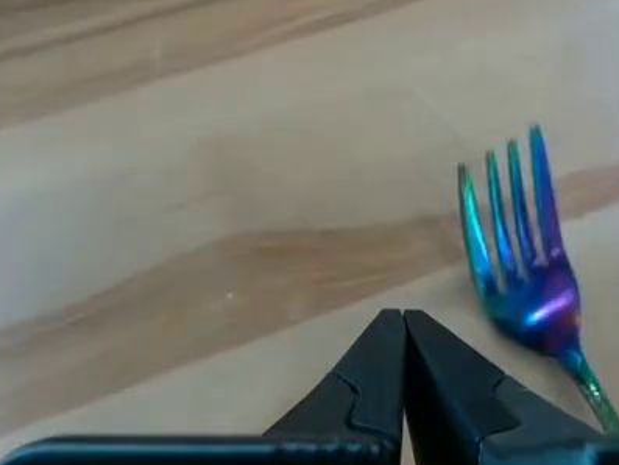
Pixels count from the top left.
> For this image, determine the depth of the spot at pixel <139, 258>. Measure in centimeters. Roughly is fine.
11 centimeters.
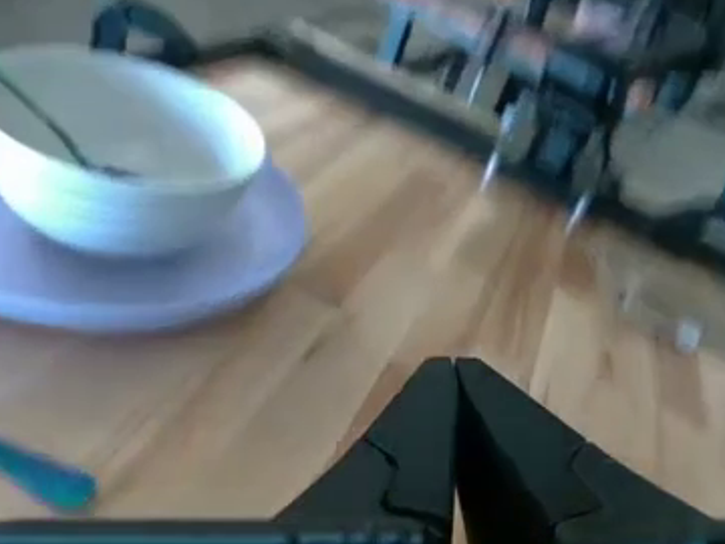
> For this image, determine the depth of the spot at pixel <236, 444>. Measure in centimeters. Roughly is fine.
31 centimeters.
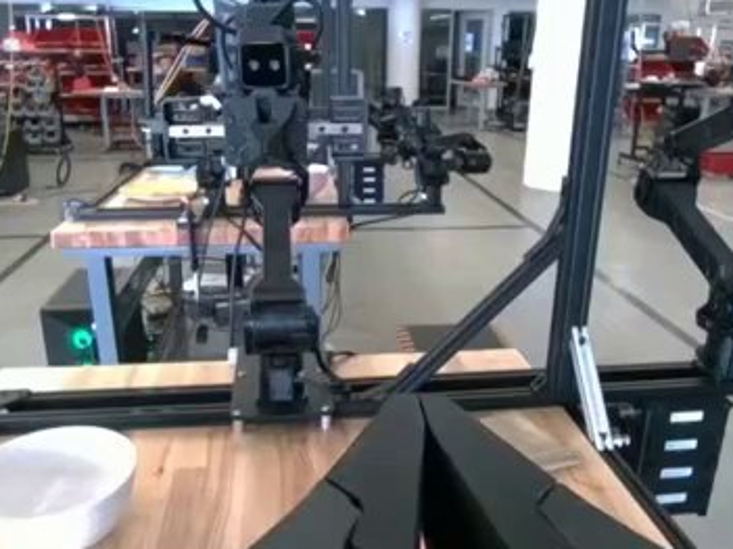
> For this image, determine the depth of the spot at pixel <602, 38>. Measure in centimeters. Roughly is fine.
74 centimeters.
